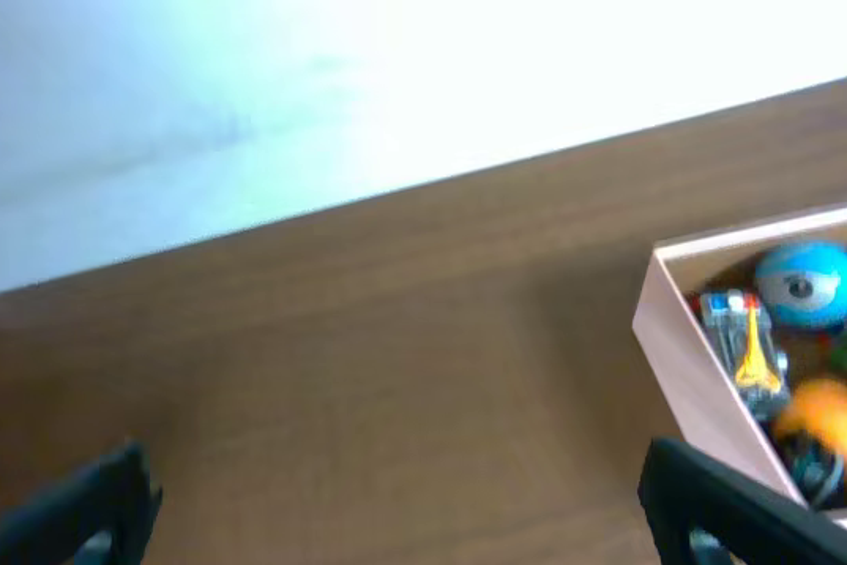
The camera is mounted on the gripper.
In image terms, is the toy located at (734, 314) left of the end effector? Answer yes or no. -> No.
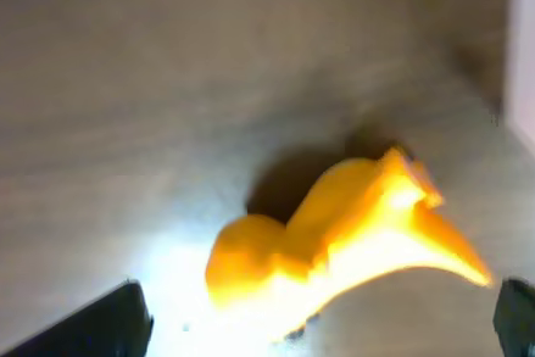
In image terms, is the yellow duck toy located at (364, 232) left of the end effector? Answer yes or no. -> No.
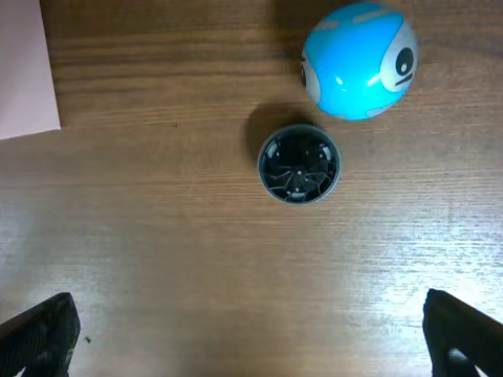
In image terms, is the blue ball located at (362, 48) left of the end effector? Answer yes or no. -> No.
